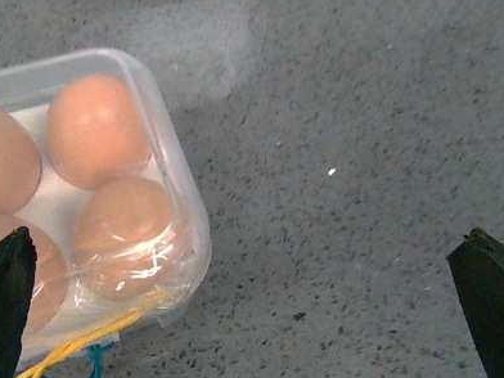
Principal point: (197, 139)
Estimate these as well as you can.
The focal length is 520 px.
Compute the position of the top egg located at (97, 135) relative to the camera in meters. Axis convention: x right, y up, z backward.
[-0.036, 0.002, -0.182]

